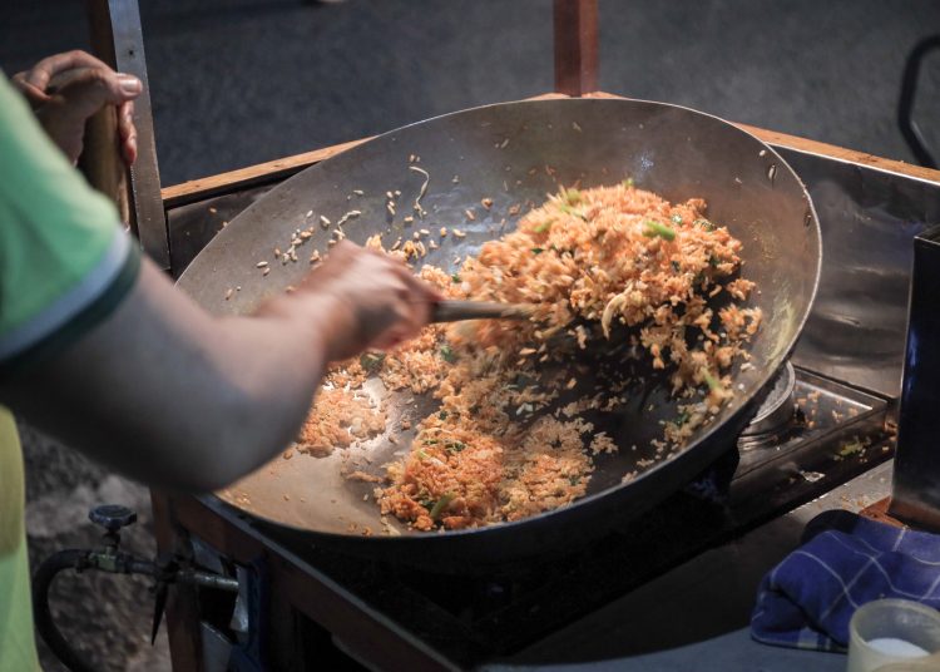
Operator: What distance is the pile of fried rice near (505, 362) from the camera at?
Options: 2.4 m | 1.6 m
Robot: 1.6 m
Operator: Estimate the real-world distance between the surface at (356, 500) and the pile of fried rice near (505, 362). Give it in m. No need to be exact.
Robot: 0.2 m
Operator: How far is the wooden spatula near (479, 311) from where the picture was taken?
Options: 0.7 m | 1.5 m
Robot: 1.5 m
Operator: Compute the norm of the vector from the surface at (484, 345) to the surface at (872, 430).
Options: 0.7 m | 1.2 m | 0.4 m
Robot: 0.4 m
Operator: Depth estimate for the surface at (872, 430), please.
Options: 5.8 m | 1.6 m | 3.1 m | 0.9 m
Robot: 1.6 m
